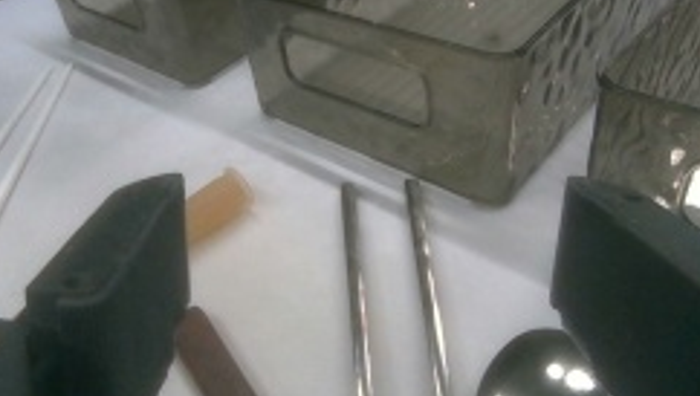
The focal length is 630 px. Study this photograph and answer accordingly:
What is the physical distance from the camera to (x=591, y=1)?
26.3cm

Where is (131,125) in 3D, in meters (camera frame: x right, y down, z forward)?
(-0.126, -0.042, 0.355)

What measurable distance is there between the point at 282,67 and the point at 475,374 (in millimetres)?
172

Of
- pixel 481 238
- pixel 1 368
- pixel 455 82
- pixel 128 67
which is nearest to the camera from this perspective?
pixel 1 368

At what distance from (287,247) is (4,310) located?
0.401ft

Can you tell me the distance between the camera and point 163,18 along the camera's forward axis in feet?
1.147

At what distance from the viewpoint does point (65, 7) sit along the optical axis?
16.66 inches

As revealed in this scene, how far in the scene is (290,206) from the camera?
0.955ft

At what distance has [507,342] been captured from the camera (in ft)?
0.747

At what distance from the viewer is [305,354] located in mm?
231

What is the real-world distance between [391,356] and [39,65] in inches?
13.19

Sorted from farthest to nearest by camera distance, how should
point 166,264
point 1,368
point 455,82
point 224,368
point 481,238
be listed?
point 481,238
point 455,82
point 224,368
point 166,264
point 1,368

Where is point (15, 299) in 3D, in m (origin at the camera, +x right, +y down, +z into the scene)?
(-0.143, 0.043, 0.262)

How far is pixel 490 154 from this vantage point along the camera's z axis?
0.258 m

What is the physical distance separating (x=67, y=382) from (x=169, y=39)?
1.061 ft

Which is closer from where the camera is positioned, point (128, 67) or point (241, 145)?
point (241, 145)

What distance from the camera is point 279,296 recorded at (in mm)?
252

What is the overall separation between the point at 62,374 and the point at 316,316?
180mm

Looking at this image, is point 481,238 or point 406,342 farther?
point 481,238

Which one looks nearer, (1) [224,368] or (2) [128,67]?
(1) [224,368]

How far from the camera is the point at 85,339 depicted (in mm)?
65

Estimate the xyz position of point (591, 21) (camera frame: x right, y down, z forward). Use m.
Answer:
(0.103, -0.076, 0.273)

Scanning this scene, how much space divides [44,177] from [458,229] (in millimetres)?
217
